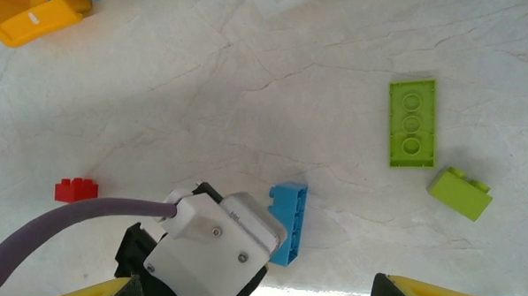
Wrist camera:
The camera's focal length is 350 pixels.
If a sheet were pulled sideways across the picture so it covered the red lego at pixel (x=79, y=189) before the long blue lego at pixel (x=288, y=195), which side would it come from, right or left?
left
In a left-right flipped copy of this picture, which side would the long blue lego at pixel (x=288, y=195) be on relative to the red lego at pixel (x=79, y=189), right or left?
left
